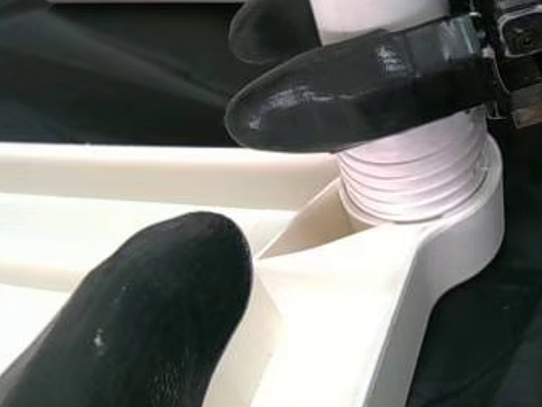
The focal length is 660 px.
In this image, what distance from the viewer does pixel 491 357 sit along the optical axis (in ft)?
0.629

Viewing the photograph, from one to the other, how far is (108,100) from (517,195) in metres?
0.238

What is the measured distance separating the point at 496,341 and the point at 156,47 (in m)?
0.285

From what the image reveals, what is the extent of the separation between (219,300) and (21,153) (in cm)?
24.3

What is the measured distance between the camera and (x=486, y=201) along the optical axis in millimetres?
200

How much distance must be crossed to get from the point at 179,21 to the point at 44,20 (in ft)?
0.365

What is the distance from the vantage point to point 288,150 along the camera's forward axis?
6.56 inches

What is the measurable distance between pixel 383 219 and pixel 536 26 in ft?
0.268

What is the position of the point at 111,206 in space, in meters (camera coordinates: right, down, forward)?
(-0.067, 0.001, 0.293)

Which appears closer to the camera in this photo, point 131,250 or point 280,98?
point 131,250

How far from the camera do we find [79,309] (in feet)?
0.233

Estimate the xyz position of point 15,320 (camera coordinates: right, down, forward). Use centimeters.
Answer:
(-9.8, 4.5, 27.1)

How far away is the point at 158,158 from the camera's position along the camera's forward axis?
0.881 feet

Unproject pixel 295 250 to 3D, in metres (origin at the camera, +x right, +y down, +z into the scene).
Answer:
(0.008, 0.015, 0.222)

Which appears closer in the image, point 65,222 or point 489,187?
point 489,187

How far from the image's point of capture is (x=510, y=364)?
187 millimetres

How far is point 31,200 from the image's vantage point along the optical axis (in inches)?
12.49

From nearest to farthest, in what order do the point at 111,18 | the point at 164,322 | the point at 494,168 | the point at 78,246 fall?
the point at 164,322 → the point at 494,168 → the point at 78,246 → the point at 111,18

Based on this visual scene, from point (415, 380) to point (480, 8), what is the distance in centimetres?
11.1

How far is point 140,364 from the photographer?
0.223 ft

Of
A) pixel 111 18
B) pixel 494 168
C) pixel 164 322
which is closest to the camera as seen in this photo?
pixel 164 322

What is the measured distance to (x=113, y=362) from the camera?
0.065 m

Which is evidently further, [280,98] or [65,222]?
[65,222]
